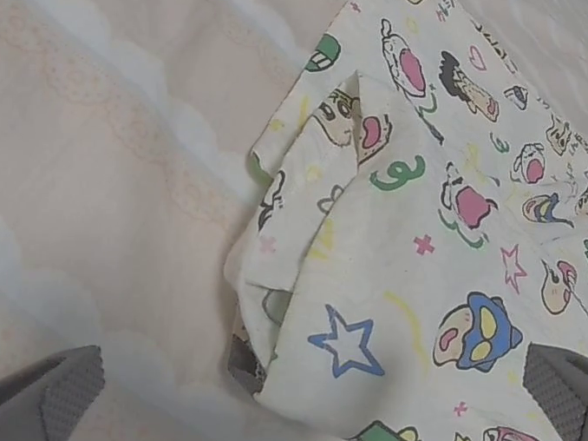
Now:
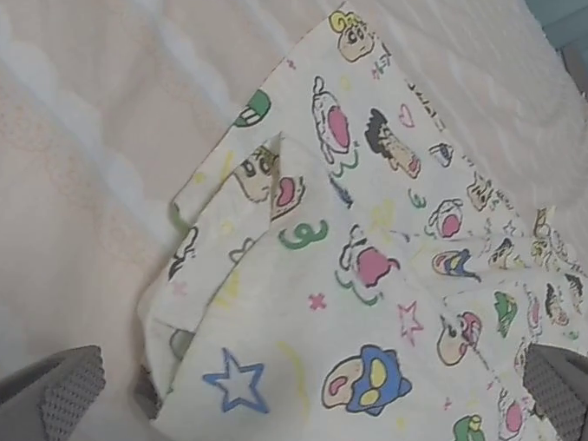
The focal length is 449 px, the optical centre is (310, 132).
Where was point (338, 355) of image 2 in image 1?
[447, 305]
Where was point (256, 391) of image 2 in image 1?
[367, 351]
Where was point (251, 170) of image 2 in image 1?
[331, 113]
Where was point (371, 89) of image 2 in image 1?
[438, 31]
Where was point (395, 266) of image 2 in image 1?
[493, 207]
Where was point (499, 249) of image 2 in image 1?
[585, 194]
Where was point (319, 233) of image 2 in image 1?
[415, 169]
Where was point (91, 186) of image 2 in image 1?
[159, 139]
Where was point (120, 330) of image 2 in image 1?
[205, 296]
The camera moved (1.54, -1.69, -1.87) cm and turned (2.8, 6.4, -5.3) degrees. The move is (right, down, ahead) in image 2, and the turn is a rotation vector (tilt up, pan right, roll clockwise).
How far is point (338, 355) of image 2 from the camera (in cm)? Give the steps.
Same point in image 1: (447, 305)
Lens distortion: too large to triangulate
Depth by eye ≈ 18.4 cm
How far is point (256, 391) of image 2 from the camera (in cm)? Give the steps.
Same point in image 1: (367, 351)
Lens distortion: too large to triangulate
Depth by eye ≈ 15.0 cm
